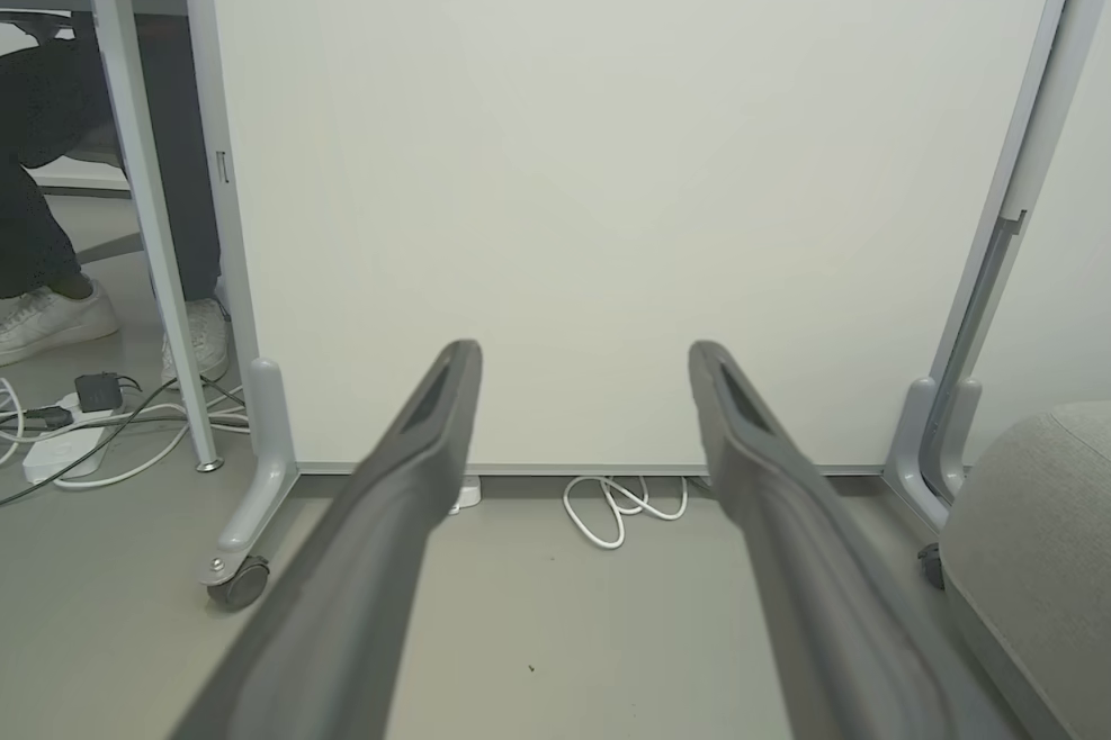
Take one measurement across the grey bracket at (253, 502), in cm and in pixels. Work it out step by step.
Real size ~ 23.7 cm
Endpoints: (238, 568), (282, 382)
Size in pixels = sqrt((282 - 238)**2 + (568 - 382)**2) = 191 px
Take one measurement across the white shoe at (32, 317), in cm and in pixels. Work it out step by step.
Real size ~ 13.6 cm
Endpoints: (25, 293), (42, 351)
Size in pixels = sqrt((42 - 25)**2 + (351 - 293)**2) = 60 px
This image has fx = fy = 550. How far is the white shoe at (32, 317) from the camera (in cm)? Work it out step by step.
Distance from the camera = focal length * real size / size in pixels = 550 * 13.6 / 60 = 124.7 cm
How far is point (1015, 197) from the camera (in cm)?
74.4
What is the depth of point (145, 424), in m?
0.97
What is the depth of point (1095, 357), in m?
0.85
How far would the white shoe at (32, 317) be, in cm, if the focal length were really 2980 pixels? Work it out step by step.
Distance from the camera = focal length * real size / size in pixels = 2980 * 13.6 / 60 = 675.5 cm
